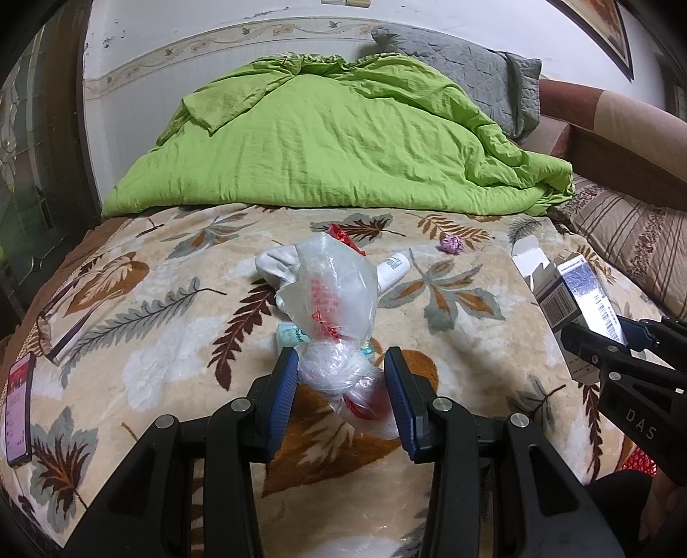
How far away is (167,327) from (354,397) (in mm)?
225

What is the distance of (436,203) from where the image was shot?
507mm

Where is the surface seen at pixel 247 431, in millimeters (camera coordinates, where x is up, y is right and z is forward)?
(-45, -29, 69)

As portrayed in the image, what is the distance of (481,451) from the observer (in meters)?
0.06

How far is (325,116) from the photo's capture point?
1.728 ft

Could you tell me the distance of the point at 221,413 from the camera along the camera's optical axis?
0.230ft

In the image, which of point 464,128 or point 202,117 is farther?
point 464,128

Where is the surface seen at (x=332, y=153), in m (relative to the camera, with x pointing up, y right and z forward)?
(0.287, -0.020, 0.520)

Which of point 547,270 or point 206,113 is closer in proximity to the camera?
point 547,270

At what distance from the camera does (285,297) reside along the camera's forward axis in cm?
13.1

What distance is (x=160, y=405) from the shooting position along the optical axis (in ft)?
0.53

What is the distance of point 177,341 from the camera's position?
8.55 inches

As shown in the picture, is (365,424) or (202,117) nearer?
(365,424)

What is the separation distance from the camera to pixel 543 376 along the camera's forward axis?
191mm

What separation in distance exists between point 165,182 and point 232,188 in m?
0.16

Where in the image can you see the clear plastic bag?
(330, 301)

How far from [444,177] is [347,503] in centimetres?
65.6

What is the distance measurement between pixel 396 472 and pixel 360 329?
0.358 feet
